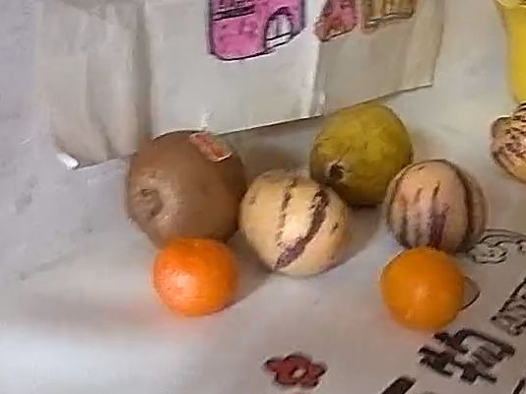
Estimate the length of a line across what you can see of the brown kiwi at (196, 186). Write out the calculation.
Physical span ≈ 5.6 cm
Endpoints: (124, 195), (249, 180)
Span in pixels = sqrt((249 - 124)^2 + (195 - 180)^2) = 126 px
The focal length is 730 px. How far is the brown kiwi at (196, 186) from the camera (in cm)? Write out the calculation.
Depth = focal length * physical span / span in pixels = 730 * 5.6 / 126 = 32.4 cm
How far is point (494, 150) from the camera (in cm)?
46.8
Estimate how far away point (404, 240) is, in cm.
35.9
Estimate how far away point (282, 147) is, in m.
0.430
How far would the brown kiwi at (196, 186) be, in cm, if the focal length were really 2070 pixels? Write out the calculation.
Depth = focal length * physical span / span in pixels = 2070 * 5.6 / 126 = 92.0 cm
